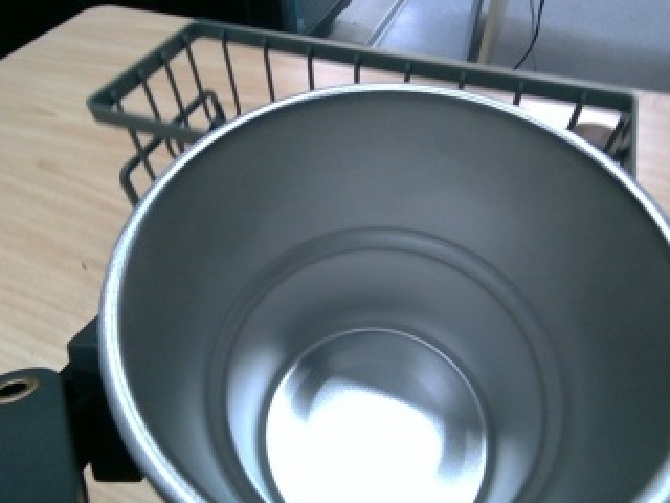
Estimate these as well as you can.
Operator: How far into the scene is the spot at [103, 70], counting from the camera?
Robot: Its depth is about 433mm.
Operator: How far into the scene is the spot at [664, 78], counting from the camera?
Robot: Its depth is about 1604mm.
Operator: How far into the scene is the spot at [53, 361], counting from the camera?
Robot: Its depth is about 240mm.
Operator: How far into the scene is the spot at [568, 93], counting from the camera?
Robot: Its depth is about 203mm.
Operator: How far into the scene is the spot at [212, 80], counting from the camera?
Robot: Its depth is about 414mm.
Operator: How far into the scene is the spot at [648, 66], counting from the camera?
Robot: Its depth is about 1660mm.
